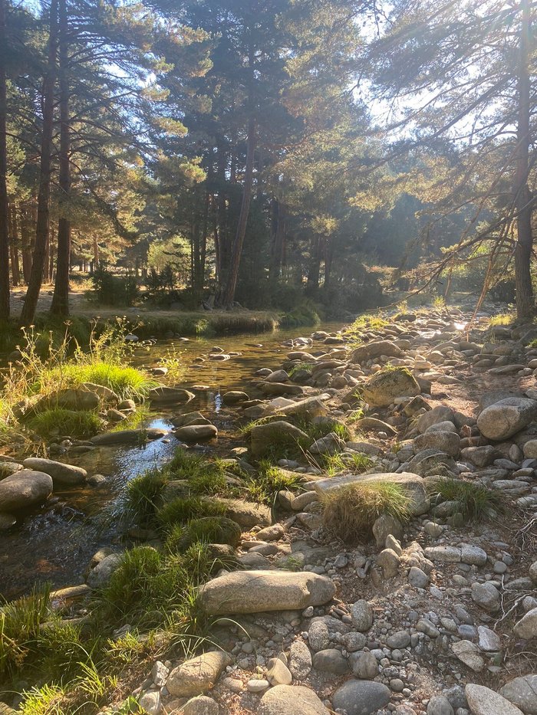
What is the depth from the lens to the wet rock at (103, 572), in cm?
313.9
